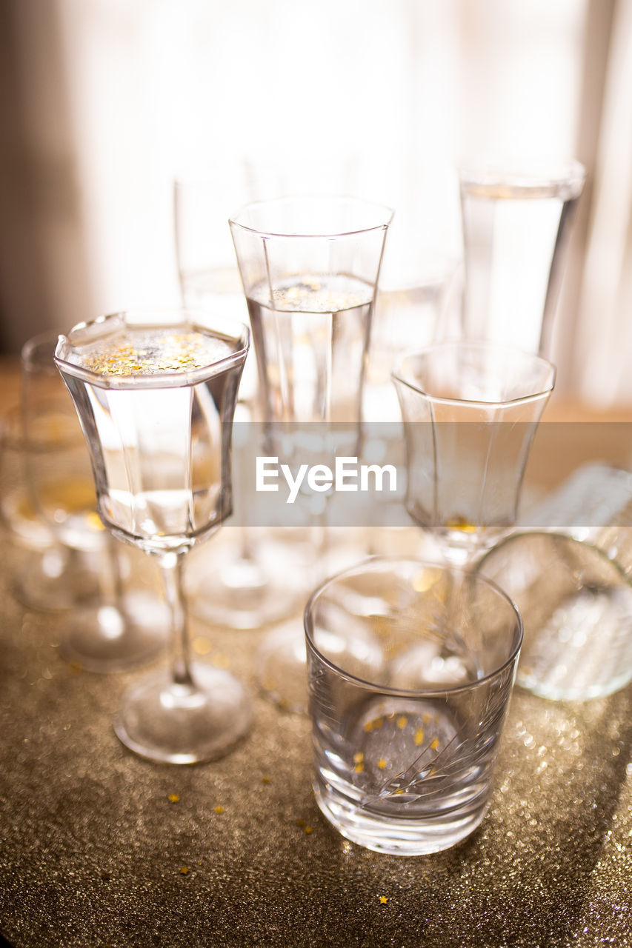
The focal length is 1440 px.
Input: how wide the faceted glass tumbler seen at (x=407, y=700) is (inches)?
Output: 2.6in.
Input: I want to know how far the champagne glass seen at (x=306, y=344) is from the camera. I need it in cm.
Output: 51.4cm.
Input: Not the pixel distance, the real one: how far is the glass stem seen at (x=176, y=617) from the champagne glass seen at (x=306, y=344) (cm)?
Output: 11.5cm.
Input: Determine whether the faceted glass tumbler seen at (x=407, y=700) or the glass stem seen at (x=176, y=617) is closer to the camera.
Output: The faceted glass tumbler.
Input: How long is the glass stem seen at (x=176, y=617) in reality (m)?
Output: 0.050m.
